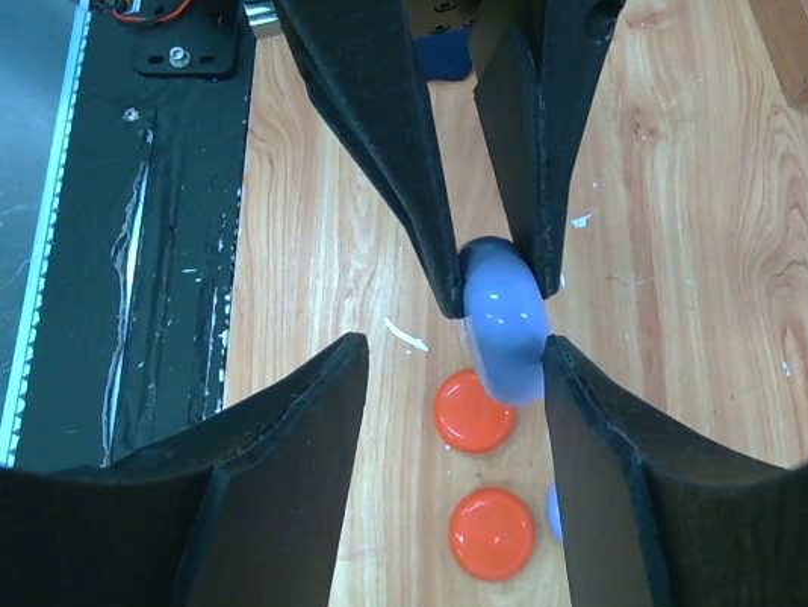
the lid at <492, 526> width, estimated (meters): 0.047
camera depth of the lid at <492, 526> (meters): 0.325
